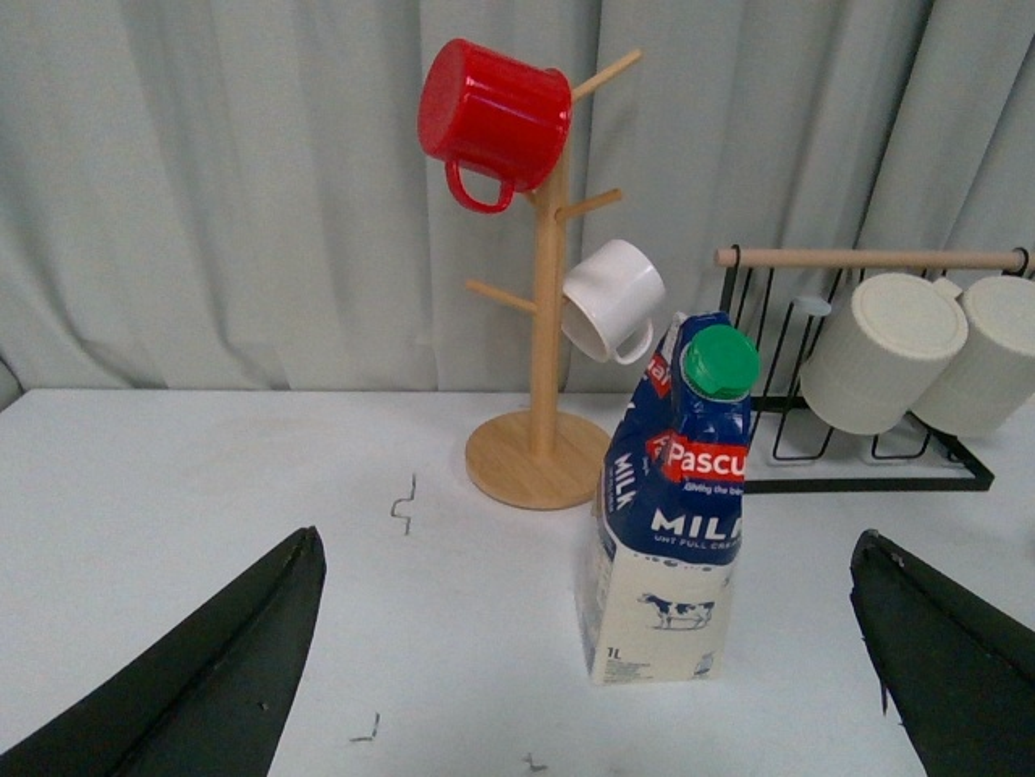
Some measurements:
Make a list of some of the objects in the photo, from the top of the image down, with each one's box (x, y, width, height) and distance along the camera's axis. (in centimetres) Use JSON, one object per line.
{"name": "white curtain", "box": [0, 0, 1035, 390], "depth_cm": 50.1}
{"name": "red mug", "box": [417, 39, 155, 175], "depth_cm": 35.2}
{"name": "wooden mug tree", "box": [466, 50, 176, 460], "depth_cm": 52.3}
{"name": "white cup", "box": [561, 240, 104, 124], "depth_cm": 46.3}
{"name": "black wire dish rack", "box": [715, 244, 320, 250], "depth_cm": 55.2}
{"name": "white cup", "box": [801, 274, 168, 160], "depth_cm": 42.4}
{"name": "white cup", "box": [912, 275, 123, 160], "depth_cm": 43.4}
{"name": "blue milk carton", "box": [576, 312, 182, 373], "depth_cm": 31.0}

